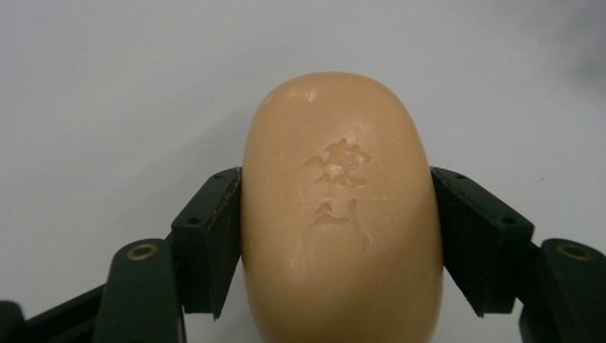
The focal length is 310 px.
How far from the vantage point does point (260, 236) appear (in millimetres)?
78

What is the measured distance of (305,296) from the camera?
72mm

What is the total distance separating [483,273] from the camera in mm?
71

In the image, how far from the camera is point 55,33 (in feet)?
0.59

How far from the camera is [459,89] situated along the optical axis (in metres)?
0.17

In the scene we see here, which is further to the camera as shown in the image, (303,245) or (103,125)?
(103,125)

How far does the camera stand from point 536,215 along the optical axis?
0.14 m

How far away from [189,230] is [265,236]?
0.02 metres

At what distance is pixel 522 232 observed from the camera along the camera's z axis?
6.5cm

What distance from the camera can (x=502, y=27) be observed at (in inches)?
7.55

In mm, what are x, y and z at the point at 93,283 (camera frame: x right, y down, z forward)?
(-87, 47, 128)

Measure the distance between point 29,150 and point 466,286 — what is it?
19.3cm

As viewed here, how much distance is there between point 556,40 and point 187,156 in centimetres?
22.7

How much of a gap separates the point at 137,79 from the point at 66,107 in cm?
3.8

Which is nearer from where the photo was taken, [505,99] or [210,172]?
[210,172]

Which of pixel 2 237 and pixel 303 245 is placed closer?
pixel 303 245

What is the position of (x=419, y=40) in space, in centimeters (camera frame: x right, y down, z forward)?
(7.0, -7.9, 18.5)
